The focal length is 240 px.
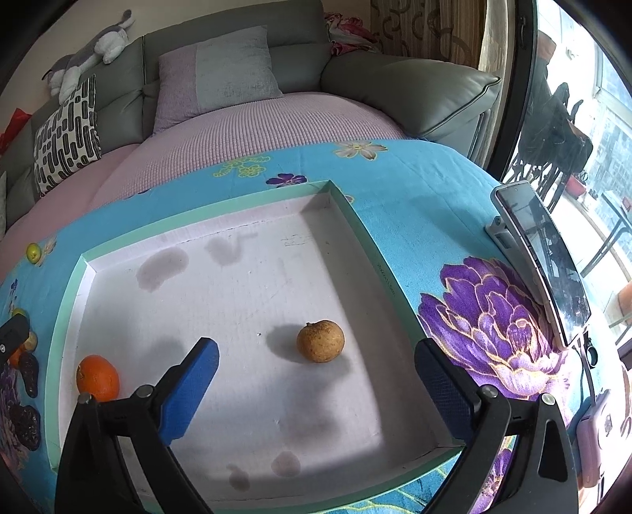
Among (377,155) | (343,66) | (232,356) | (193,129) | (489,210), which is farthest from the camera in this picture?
(343,66)

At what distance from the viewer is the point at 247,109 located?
0.499 metres

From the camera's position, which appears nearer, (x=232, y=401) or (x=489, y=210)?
(x=232, y=401)

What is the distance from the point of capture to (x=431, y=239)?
0.660 ft

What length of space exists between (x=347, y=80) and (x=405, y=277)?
70.3 cm

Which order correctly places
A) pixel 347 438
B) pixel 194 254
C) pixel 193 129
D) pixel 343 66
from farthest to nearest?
pixel 343 66, pixel 193 129, pixel 194 254, pixel 347 438

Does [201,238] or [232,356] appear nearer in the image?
[232,356]

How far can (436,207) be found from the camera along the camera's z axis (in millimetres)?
231

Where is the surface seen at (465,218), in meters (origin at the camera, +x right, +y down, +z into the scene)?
(0.162, -0.058, 0.220)

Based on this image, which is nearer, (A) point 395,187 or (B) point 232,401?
(B) point 232,401

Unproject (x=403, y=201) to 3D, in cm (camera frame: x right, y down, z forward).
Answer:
(9.5, -7.6, 23.9)

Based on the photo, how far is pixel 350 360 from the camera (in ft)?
0.464

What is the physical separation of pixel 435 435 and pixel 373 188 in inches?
9.49

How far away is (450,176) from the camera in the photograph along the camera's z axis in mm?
276

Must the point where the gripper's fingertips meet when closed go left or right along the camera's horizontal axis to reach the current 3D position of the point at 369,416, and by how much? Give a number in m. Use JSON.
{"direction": "right", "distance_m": 0.031}

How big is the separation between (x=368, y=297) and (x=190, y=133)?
531 millimetres

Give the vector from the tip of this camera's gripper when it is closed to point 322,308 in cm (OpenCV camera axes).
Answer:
(0.4, -1.1, 3.6)

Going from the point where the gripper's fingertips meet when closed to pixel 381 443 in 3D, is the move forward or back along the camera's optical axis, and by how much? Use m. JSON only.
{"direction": "back", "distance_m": 0.021}

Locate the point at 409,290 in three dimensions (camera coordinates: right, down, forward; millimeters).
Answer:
(70, 14, 169)

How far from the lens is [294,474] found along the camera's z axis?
0.099 metres

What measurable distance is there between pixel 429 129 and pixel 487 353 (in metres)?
0.438

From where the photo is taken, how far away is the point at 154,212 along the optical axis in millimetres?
257

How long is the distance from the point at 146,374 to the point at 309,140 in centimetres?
40.3

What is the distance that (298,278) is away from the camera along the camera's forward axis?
18.3 cm

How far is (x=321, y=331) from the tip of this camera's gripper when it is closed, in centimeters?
0.5

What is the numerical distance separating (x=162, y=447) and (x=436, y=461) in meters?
0.124

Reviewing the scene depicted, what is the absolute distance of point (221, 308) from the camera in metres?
0.168
